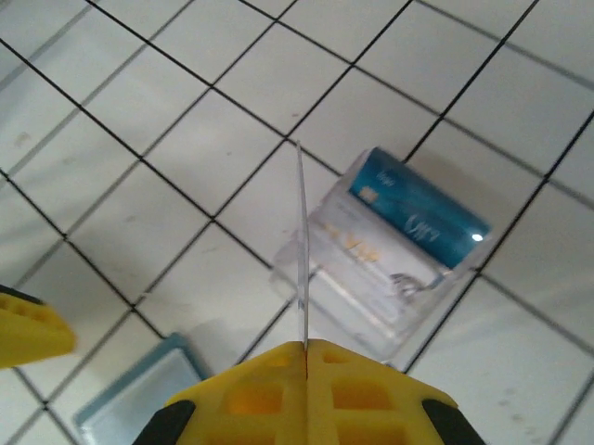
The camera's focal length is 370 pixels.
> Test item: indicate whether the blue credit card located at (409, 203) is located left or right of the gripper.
right
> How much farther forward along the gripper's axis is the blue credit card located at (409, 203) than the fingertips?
154 millimeters in the pointing direction.
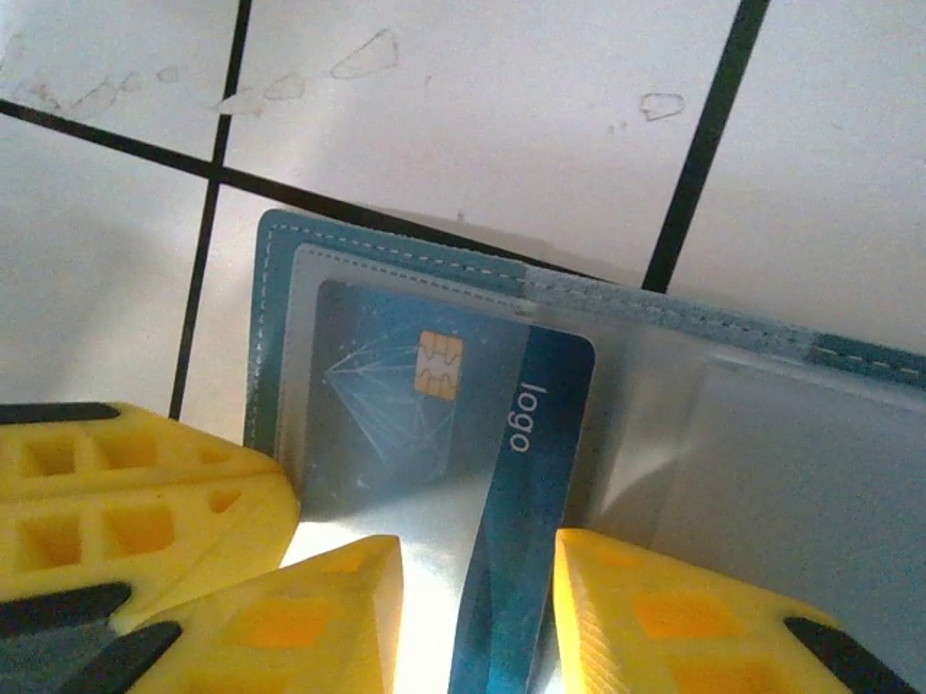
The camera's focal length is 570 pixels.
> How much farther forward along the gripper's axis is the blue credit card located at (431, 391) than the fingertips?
19 millimeters in the pointing direction.
